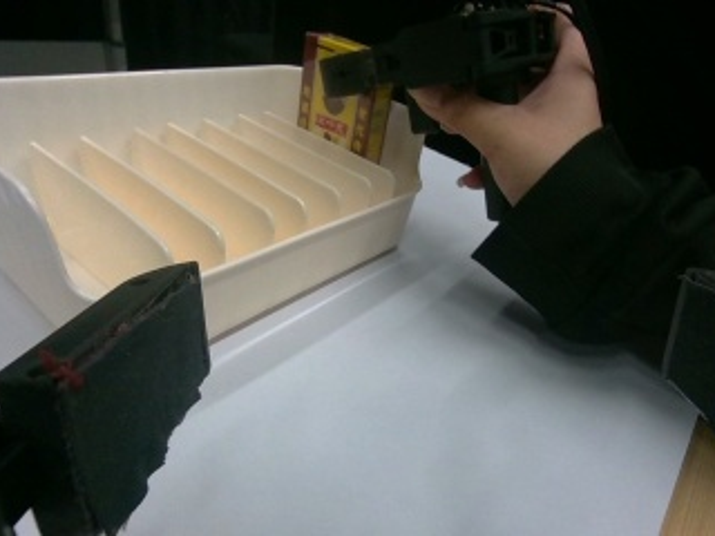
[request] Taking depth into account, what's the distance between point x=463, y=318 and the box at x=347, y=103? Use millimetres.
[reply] 157
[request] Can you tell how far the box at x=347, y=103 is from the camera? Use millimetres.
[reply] 316
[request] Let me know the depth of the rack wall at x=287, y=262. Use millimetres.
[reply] 252
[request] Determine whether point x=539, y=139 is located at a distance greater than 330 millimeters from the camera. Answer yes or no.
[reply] No
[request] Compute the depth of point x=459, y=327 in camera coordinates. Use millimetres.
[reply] 289
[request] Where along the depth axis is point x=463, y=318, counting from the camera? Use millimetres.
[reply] 296
